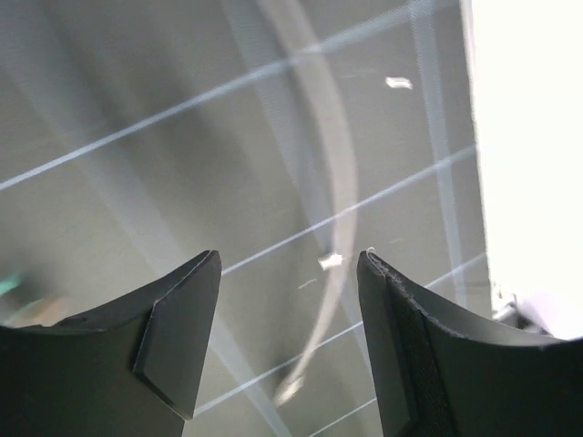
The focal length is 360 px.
more distant of the spot at pixel <524, 289> / the spot at pixel <236, 165>: spot at pixel <524, 289>
farther target (the spot at pixel <239, 123>, the spot at pixel <552, 164>): spot at pixel <552, 164>
depth to the spot at pixel <38, 279> (centimetres): 21.7
greater camera distance (the spot at pixel <160, 113>, the spot at pixel <129, 418>): spot at pixel <160, 113>
